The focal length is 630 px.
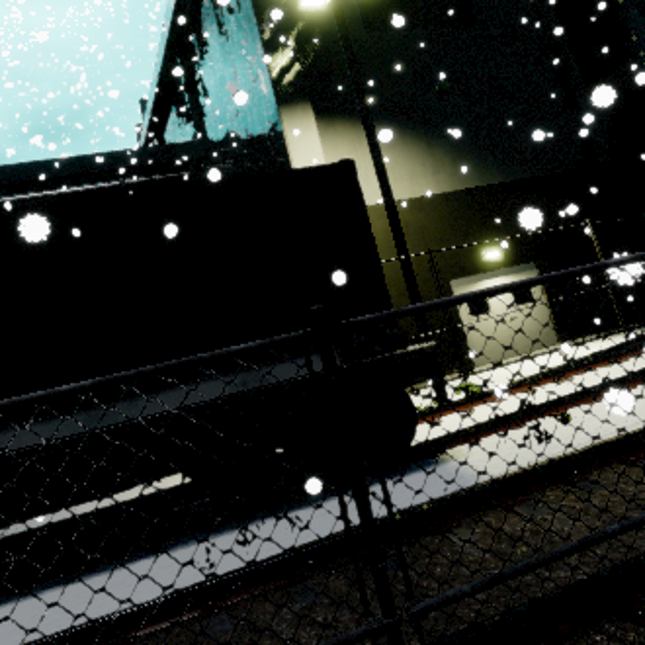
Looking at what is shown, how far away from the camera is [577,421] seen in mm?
9038

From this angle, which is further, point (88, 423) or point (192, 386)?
point (192, 386)

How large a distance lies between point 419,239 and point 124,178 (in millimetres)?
12385

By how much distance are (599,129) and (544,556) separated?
66.1 feet

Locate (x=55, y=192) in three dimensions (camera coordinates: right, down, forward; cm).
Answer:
(-1008, -496, 2228)

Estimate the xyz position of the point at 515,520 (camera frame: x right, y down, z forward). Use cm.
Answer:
(163, 164, 592)

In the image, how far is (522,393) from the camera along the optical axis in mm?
11851

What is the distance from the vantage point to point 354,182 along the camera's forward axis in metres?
8.36

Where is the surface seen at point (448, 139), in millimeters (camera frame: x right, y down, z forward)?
(3718, -5571, 18473)

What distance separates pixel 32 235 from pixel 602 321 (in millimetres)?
19204

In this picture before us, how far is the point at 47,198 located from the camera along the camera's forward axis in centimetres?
2211

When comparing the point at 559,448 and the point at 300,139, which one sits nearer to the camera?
the point at 559,448

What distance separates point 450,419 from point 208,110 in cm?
1855

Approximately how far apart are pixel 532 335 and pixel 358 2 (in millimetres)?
11114

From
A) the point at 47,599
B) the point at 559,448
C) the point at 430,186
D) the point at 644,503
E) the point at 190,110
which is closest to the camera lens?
the point at 644,503

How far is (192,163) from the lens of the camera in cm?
2552

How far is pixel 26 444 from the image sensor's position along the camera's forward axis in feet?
21.7

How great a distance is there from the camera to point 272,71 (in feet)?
53.0

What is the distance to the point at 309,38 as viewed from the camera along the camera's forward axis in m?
17.2

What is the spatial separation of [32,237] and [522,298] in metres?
17.3

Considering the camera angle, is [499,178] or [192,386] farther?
[499,178]

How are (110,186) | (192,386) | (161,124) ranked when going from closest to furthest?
(192,386), (110,186), (161,124)

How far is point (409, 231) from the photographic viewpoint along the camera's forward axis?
17.7 metres
